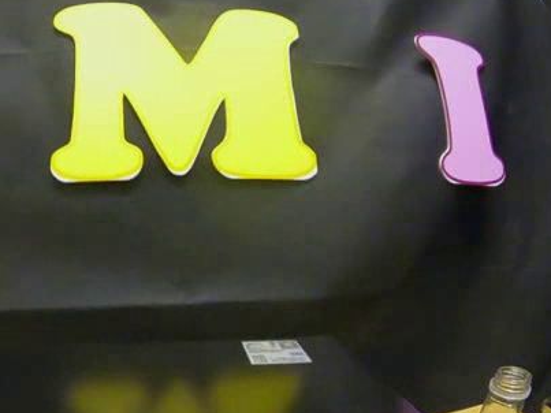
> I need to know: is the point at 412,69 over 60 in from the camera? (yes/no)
No.
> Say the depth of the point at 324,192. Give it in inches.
22.8 in.
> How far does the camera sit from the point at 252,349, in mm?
304 mm.
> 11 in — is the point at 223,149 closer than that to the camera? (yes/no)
No.
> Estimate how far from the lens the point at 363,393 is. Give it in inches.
9.3 in.
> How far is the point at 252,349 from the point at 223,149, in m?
0.313 m.
